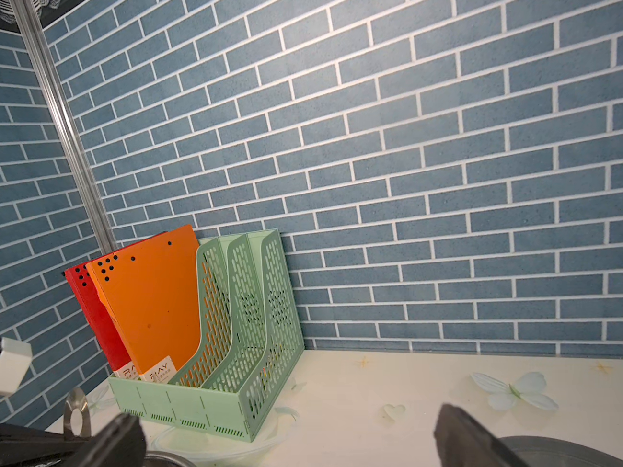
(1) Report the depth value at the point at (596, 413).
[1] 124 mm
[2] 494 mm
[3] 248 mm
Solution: [2] 494 mm
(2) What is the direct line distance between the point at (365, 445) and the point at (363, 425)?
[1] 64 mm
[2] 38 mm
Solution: [2] 38 mm
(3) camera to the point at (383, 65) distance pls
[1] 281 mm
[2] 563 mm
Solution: [2] 563 mm
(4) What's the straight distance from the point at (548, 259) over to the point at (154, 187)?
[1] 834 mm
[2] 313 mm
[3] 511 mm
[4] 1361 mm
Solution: [1] 834 mm
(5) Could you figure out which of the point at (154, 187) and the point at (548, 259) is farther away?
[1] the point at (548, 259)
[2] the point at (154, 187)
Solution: [2] the point at (154, 187)
